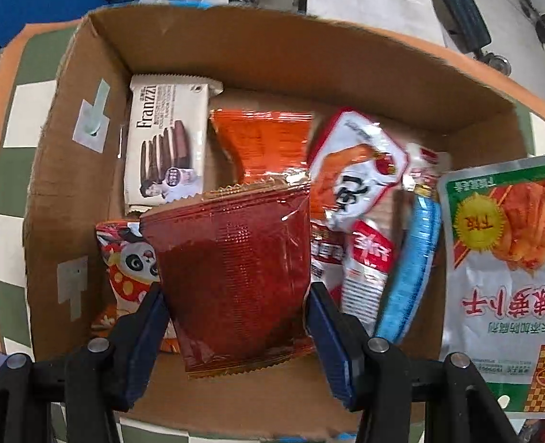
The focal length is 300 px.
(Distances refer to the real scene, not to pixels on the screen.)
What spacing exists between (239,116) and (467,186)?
0.203m

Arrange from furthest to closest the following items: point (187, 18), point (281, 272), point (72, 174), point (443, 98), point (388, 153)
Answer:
point (388, 153) → point (443, 98) → point (72, 174) → point (187, 18) → point (281, 272)

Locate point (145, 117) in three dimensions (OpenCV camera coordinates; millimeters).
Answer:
(-93, -78, 194)

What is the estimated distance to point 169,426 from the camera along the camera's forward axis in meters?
0.134

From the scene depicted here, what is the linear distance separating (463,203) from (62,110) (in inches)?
12.21

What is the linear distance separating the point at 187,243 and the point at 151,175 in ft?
0.400

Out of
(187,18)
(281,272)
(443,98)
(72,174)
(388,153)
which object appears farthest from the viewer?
(388,153)

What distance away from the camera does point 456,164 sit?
247 millimetres

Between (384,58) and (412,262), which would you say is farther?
(412,262)

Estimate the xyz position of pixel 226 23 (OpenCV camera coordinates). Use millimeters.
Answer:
(-24, -118, 145)

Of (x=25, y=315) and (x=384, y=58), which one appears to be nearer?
(x=384, y=58)

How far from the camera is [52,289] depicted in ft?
0.481

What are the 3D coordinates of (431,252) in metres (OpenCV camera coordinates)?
(0.142, 0.028, 0.233)

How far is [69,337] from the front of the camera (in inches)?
6.44

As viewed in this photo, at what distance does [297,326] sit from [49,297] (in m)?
0.152

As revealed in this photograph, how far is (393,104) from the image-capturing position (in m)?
0.223

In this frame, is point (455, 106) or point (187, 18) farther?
point (455, 106)

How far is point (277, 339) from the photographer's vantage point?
4.46 inches

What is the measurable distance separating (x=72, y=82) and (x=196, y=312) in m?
0.154

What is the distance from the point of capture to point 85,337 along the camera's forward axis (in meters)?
0.188

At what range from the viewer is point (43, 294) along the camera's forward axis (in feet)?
0.448

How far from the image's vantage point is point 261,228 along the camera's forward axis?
99mm

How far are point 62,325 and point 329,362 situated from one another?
0.179m
